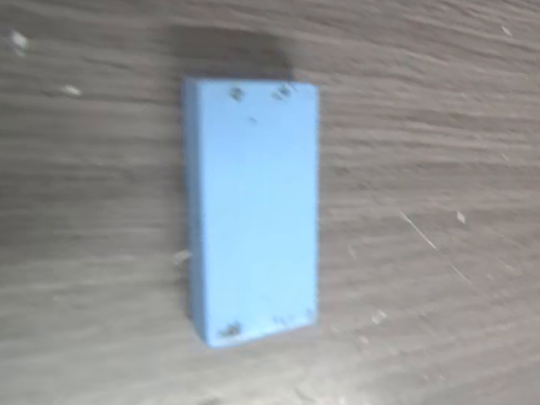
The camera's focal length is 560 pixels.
The direct distance between the surface at (399, 351) and the surface at (513, 53) works out to 10.4 cm.
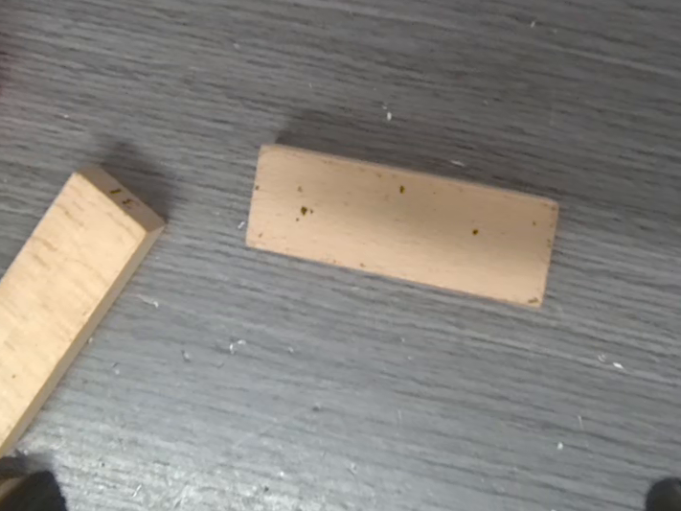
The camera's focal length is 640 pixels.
The direct distance between the surface at (278, 305) and the surface at (570, 293) works out to 7.6 cm.
